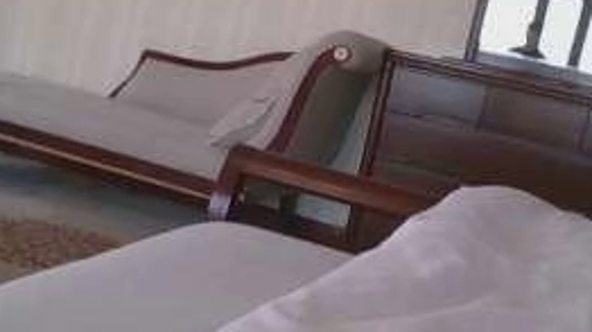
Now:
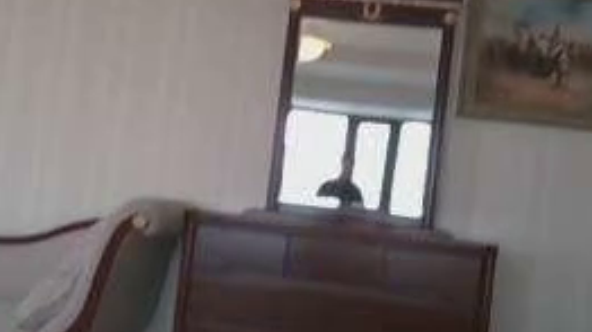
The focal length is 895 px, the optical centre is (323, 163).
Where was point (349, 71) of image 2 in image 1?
out of view
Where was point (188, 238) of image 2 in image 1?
[384, 78]
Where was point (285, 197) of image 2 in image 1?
[487, 48]
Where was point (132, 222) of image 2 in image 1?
[332, 54]
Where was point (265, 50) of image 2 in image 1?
out of view
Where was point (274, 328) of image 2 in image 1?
[462, 178]
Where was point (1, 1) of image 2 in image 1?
out of view
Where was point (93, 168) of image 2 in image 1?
[292, 1]
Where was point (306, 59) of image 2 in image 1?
out of view
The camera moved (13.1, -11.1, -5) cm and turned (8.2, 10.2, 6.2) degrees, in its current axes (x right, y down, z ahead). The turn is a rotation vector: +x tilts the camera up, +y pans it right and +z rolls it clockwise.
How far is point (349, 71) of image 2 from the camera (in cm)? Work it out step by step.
Same point in image 1: out of view, so can't triangulate
Estimated depth ≈ 371.7 cm
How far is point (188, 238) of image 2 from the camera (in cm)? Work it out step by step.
Same point in image 1: (384, 78)
Lens distortion: small
Without the rotation = (384, 78) rotated by (-8.2, -10.2, -6.2) degrees = (222, 209)
Disparity in x = 222 - 188 = 34 px
Pixels from centre = 222 - 323 = -101 px
Depth = (focal length · move right - pixels from centre · move ahead) / disparity = (895 · 13.1 - (-101) · (-5)) / 34 = (11724.5 - 505) / 34 = 11219.5 / 34 = 330.0 cm
